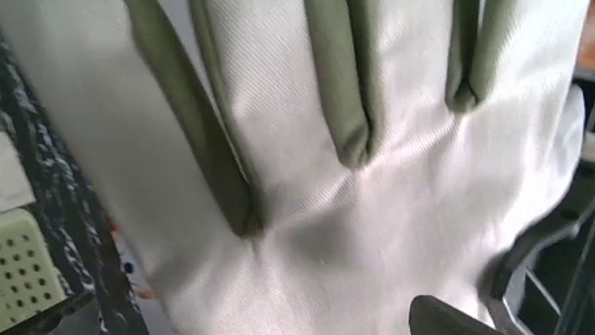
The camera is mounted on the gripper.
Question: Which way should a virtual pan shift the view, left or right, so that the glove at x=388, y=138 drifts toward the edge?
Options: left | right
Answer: left

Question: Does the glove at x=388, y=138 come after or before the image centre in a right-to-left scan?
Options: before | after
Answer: before

